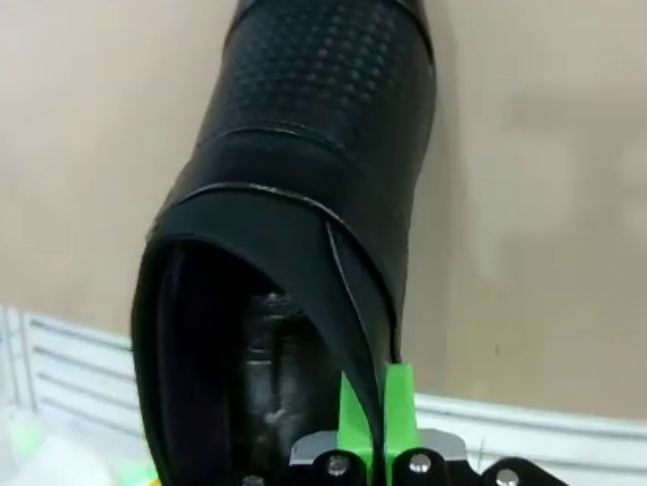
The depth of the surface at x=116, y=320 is 0.331 m.
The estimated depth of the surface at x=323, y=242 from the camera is 0.125 m.
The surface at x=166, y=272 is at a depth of 0.143 m.
